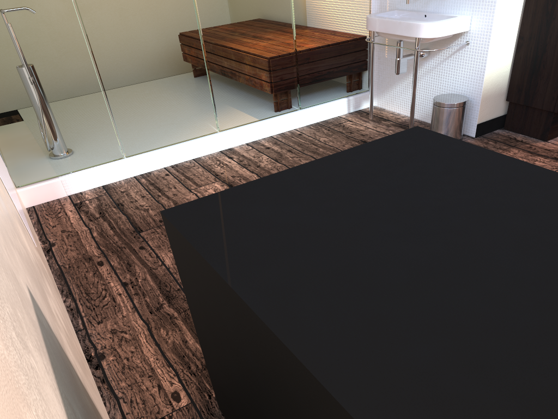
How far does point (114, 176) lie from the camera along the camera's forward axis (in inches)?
123

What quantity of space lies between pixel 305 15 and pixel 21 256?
2.80m

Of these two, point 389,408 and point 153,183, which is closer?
point 389,408

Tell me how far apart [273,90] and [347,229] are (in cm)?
273

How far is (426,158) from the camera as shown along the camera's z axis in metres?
1.22

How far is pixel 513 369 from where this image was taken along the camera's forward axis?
0.65 m

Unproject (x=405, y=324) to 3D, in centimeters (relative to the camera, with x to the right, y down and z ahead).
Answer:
(19, 14, 73)

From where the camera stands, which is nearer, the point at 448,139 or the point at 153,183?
the point at 448,139

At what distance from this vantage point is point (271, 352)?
0.80m

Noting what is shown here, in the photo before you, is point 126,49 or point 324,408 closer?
point 324,408

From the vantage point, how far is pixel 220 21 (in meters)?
3.08

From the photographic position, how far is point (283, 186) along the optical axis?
1.15 m

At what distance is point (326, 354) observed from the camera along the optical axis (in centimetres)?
70

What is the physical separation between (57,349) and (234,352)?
0.37 metres

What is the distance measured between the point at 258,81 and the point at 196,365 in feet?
7.41

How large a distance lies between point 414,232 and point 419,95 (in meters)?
2.93

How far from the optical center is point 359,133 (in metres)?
3.53

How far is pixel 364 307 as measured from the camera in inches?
30.3

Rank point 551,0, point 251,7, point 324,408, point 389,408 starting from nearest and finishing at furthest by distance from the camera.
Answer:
point 389,408 < point 324,408 < point 551,0 < point 251,7

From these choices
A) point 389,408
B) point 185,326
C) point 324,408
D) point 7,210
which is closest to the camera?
point 389,408

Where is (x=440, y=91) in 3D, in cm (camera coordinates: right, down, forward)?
(113, -97, 340)

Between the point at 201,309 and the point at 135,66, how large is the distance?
223 cm

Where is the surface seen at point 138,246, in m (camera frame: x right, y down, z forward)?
(-0.71, 0.09, 2.46)
